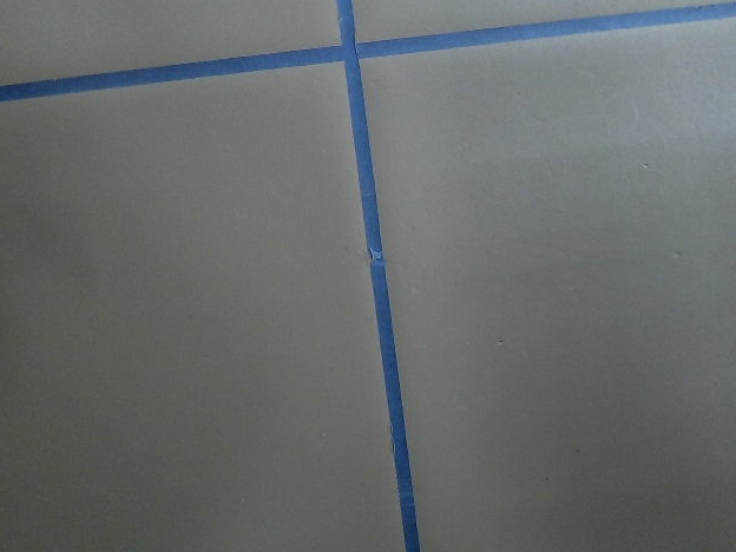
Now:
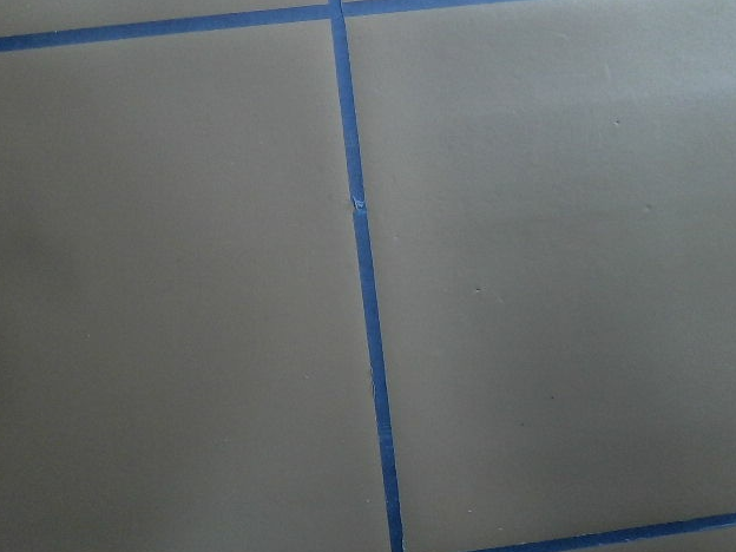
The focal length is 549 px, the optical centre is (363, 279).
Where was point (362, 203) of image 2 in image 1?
[380, 254]
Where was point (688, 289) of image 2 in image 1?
[718, 337]
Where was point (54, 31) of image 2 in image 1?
[54, 79]
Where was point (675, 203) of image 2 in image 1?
[706, 248]
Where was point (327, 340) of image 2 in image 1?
[344, 396]
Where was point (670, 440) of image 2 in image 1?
[699, 492]
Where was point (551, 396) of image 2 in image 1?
[576, 450]
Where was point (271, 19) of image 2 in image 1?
[282, 62]
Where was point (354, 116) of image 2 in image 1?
[370, 163]
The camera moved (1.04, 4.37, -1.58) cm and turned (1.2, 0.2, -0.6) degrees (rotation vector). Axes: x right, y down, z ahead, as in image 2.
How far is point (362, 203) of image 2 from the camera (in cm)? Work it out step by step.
In image 1: (380, 254)
Lens distortion: small
With the camera's turn undone = (380, 254) rotated by (-1.2, -0.2, 0.6) degrees = (378, 266)
Parallax in y = 266 − 203 = 63 px
Pixels from centre = 266 − 279 = -13 px
Depth = (focal length × move down − pixels from centre × move ahead) ÷ parallax = (549 × 4.37 − (-13) × (-1.58)) ÷ 63 = (2399.13 − 20.54) ÷ 63 = 2378.59 ÷ 63 = 37.8 cm
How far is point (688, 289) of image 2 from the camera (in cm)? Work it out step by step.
In image 1: (718, 337)
Lens distortion: small
With the camera's turn undone = (718, 337) rotated by (-1.2, -0.2, 0.6) degrees = (715, 352)
Parallax in y = 352 − 289 = 63 px
Pixels from centre = 352 − 279 = 73 px
Depth = (focal length × move down − pixels from centre × move ahead) ÷ parallax = (549 × 4.37 − 73 × (-1.58)) ÷ 63 = (2399.13 − (-115.34)) ÷ 63 = 2514.47 ÷ 63 = 39.9 cm
